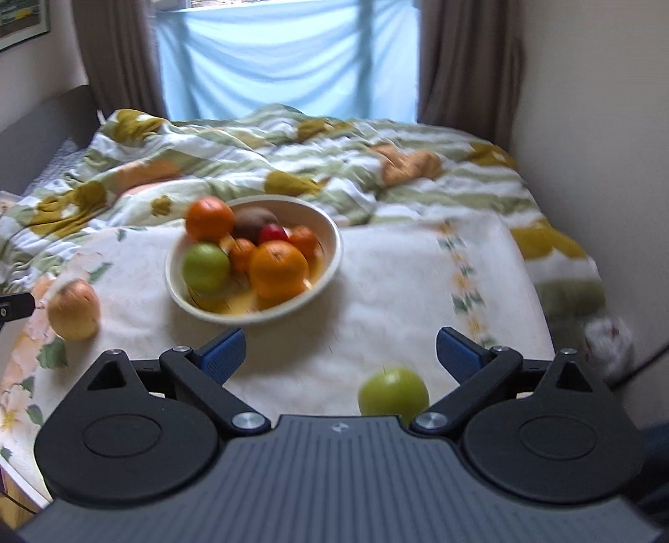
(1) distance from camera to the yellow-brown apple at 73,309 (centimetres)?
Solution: 22.9 cm.
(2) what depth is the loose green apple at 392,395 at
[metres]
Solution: 0.190 m.
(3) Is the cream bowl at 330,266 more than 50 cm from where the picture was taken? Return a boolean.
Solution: False
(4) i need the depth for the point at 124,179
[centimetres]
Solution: 79.3 cm.
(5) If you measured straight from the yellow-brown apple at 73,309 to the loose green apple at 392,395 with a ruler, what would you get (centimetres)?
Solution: 31.1 cm.
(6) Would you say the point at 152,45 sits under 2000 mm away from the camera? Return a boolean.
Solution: True
